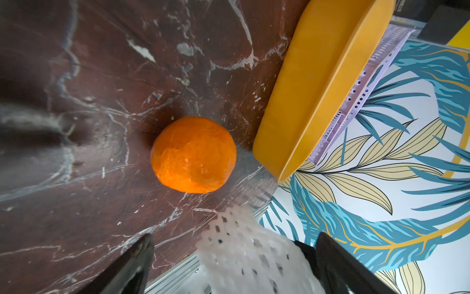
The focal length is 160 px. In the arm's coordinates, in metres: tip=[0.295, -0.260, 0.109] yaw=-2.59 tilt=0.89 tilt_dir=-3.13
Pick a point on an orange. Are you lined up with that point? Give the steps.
Orange: pixel (193, 154)
Where the gripper would land if it went straight down: (189, 190)
Error right in the image ~ 0.013 m
Error up in the image ~ 0.020 m
Image right, in the arm's axes = (cos(yaw), sin(yaw)) = (cos(-2.59), sin(-2.59)) = (-0.852, -0.524)
Image up, in the arm's axes = (-sin(yaw), cos(yaw)) = (0.524, -0.852)
Move = error right * image right + error up * image up = 0.013 * (-0.852, -0.524) + 0.020 * (0.524, -0.852) = (-0.001, -0.024) m
Goal = tip + move = (0.295, -0.260) + (-0.001, -0.024) = (0.294, -0.284) m
Distance to move = sqrt((-0.001)**2 + (-0.024)**2) = 0.024 m
Lined up (within 0.02 m)? 0.024 >= 0.02, so no
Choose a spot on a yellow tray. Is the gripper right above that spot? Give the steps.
Yellow tray: pixel (340, 29)
Where the gripper would land if it went straight down: (189, 190)
Error right in the image ~ 0.178 m
Error up in the image ~ 0.053 m
Image right, in the arm's axes = (cos(yaw), sin(yaw)) = (cos(-2.59), sin(-2.59)) = (-0.852, -0.524)
Image up, in the arm's axes = (-sin(yaw), cos(yaw)) = (0.524, -0.852)
Move = error right * image right + error up * image up = 0.178 * (-0.852, -0.524) + 0.053 * (0.524, -0.852) = (-0.124, -0.138) m
Goal = tip + move = (0.295, -0.260) + (-0.124, -0.138) = (0.171, -0.398) m
Distance to move = sqrt((-0.124)**2 + (-0.138)**2) = 0.186 m
Lined up (within 0.02 m)? 0.186 >= 0.02, so no
